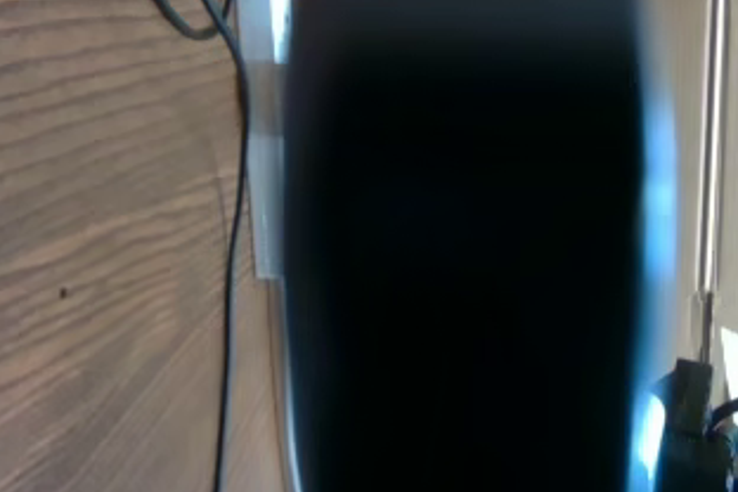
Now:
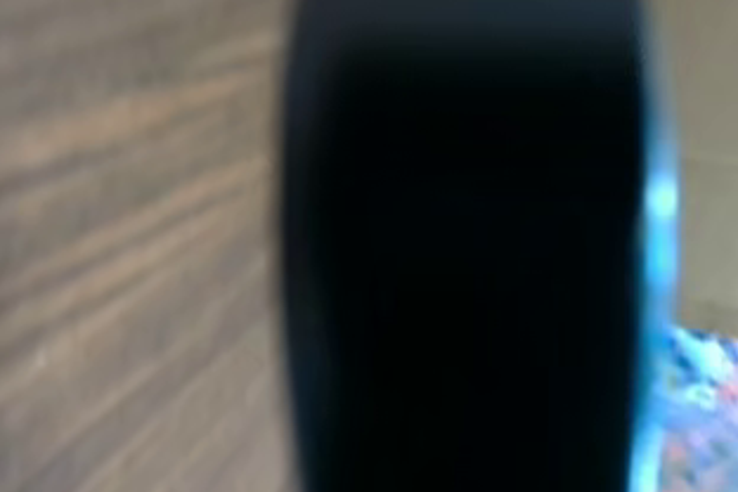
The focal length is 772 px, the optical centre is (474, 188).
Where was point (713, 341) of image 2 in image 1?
hidden
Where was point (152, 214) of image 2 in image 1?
out of view
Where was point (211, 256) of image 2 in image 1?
out of view
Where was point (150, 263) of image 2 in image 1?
out of view
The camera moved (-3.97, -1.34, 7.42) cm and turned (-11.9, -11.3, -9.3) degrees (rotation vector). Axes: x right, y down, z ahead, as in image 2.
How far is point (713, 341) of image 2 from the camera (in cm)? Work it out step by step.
In image 1: hidden, so can't triangulate
Estimated depth ≈ 96.3 cm
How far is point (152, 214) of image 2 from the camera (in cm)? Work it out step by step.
In image 1: out of view, so can't triangulate
Estimated depth ≈ 17.6 cm
